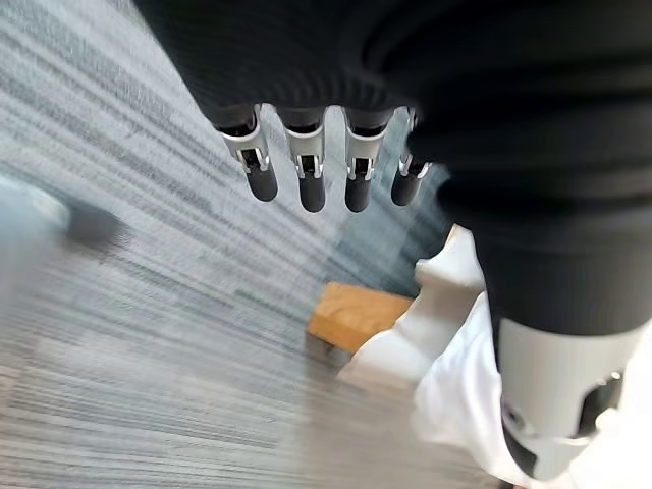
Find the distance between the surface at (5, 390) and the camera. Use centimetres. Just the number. 43.6
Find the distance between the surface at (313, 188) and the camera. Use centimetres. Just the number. 17.4
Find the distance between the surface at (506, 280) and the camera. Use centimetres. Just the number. 6.4
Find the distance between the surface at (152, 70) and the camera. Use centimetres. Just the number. 48.1
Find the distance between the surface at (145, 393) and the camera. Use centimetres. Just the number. 53.8
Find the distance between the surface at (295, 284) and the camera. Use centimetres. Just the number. 68.7
